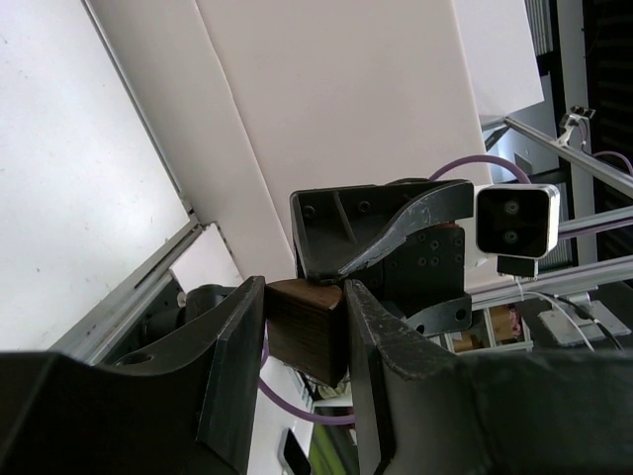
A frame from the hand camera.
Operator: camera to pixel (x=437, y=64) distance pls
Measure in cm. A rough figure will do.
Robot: 62 cm
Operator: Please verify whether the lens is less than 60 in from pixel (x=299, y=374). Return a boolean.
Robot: true
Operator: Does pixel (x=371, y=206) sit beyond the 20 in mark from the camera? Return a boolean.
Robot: false
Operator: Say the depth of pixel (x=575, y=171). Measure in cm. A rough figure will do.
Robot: 375 cm
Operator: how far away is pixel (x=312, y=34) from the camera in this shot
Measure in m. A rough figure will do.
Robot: 0.62 m
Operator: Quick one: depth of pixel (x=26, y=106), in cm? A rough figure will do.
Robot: 44 cm
